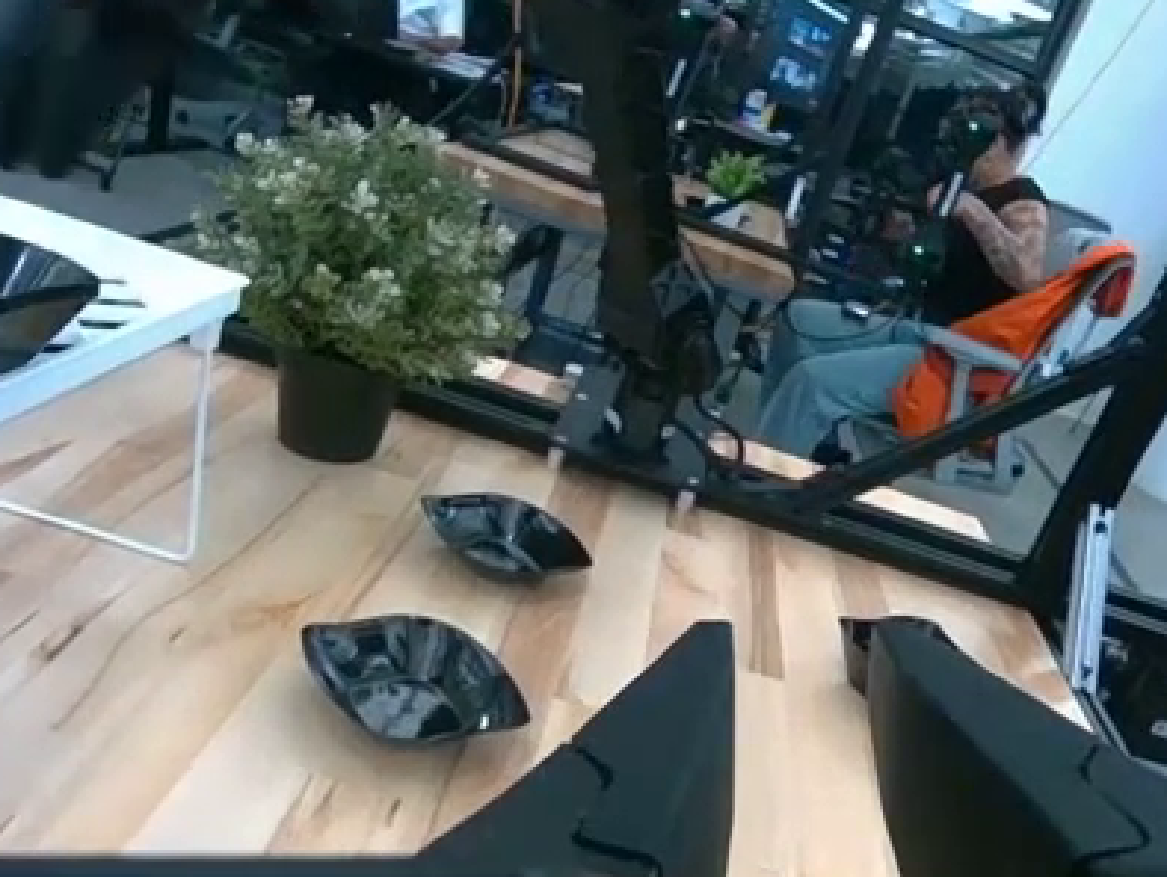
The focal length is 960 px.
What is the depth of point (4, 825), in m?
0.34
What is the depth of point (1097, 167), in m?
3.71
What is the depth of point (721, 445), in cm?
80.7
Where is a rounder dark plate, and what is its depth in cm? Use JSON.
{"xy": [407, 674], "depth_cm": 44.8}
